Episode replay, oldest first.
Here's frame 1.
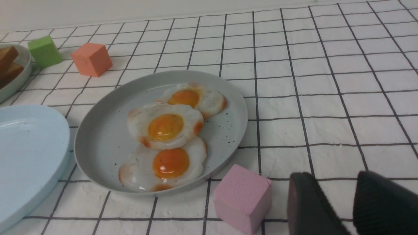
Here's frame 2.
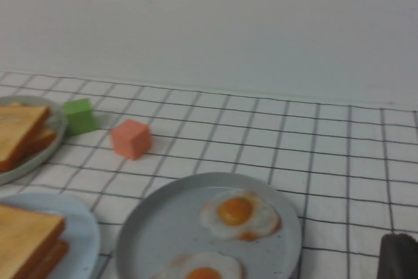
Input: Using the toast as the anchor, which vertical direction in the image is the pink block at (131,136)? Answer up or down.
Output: up
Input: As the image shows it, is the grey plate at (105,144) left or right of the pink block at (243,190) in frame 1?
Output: left
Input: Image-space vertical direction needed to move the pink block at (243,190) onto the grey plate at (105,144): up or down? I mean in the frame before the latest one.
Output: up
